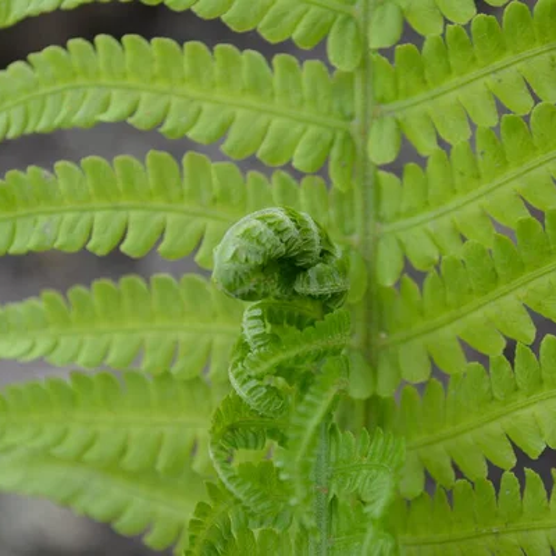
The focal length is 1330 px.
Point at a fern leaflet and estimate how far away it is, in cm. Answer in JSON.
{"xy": [148, 102], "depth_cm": 27.6}
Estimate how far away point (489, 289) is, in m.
0.256
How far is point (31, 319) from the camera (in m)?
0.295
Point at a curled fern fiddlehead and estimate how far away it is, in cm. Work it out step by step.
Location: (288, 388)
Endpoints: (280, 210), (310, 552)
Span in the image = sqrt((310 - 280)^2 + (552 - 210)^2) = 343 px
Physical span: about 6.0 cm
Distance from the camera = focal length * physical span / span in the image = 1330 * 6.0 / 343 = 23.3 cm
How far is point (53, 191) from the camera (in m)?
0.279
